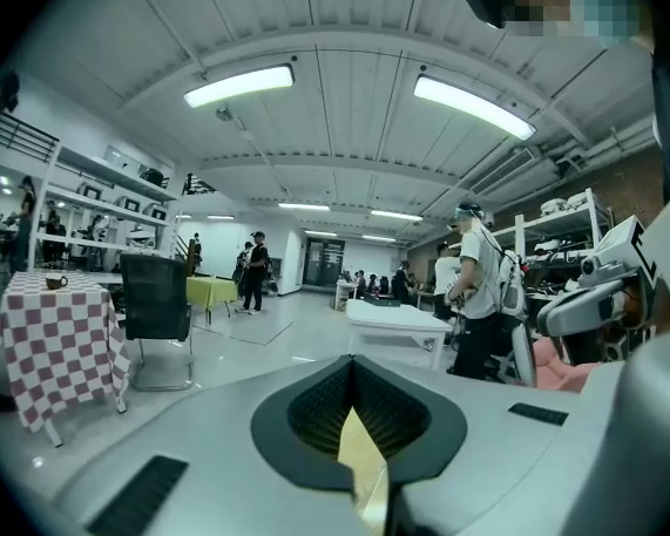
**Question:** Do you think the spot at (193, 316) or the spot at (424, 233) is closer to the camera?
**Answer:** The spot at (193, 316)

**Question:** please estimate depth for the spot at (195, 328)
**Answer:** 2.16 m

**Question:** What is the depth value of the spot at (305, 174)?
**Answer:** 3.43 m

